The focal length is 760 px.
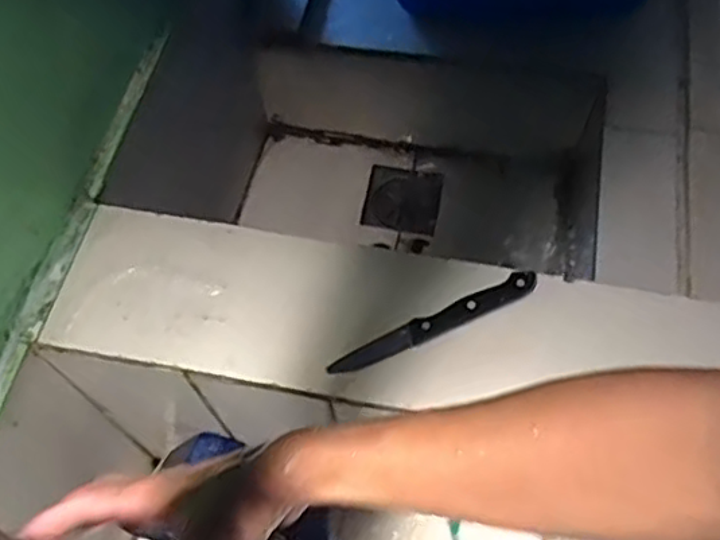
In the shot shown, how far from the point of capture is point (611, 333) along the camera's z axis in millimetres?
604

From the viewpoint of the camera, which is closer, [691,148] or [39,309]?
[39,309]

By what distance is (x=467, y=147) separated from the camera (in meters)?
1.09

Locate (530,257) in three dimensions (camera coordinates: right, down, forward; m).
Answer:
(0.236, -0.017, 1.044)

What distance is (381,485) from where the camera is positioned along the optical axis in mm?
402

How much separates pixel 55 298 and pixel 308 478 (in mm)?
331

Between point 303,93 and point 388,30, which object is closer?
point 388,30

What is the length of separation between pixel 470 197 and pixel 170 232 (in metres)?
0.55

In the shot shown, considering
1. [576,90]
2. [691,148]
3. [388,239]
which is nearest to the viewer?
[691,148]

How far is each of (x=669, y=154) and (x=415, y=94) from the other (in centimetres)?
35.2

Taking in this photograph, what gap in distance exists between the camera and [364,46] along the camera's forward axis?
992 mm

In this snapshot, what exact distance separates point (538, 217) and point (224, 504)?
763 mm

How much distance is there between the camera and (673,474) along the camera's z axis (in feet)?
1.14

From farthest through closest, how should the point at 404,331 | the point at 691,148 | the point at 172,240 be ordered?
the point at 691,148 → the point at 172,240 → the point at 404,331

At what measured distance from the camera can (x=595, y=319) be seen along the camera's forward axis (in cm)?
60.8

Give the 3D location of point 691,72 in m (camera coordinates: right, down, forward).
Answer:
(0.411, -0.246, 0.930)

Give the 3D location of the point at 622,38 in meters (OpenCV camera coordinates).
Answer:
(0.329, -0.291, 0.940)

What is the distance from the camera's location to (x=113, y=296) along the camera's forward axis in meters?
0.64

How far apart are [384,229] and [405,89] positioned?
0.20 m

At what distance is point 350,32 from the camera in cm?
100.1

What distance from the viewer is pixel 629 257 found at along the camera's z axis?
805mm

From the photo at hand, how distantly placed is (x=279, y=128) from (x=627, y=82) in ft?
1.66

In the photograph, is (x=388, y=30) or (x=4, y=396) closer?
(x=4, y=396)
